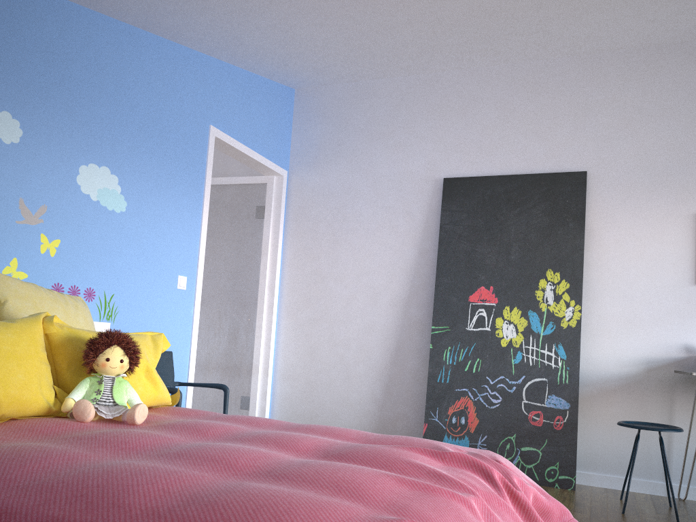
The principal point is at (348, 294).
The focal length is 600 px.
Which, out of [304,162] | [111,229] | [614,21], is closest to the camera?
[111,229]

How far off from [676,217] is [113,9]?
11.2 ft

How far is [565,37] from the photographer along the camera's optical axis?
363cm

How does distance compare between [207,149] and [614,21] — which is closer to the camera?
[614,21]

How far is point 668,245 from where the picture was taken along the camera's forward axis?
147 inches

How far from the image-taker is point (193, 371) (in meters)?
3.78

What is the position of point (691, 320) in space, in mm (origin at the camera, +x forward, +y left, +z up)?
(3647, -2082, -160)

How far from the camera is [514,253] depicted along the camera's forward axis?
4.01 m

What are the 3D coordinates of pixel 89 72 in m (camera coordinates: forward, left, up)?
(2.97, 1.28, 1.09)

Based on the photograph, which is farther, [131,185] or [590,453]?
[590,453]

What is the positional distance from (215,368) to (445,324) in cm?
188

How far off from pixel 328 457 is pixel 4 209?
1.85m

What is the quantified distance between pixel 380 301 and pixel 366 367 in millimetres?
497

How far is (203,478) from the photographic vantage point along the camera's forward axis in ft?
4.36

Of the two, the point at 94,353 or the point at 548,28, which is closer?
the point at 94,353

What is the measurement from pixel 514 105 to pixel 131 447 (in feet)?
11.7

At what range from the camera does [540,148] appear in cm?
411

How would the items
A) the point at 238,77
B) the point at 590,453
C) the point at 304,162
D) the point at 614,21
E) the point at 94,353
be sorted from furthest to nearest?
the point at 304,162 → the point at 238,77 → the point at 590,453 → the point at 614,21 → the point at 94,353

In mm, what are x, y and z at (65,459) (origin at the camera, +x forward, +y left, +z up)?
(1414, 663, -388)

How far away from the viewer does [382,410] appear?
4.35 m

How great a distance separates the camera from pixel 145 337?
100 inches

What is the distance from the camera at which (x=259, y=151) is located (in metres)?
4.45

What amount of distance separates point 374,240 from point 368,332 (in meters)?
0.69
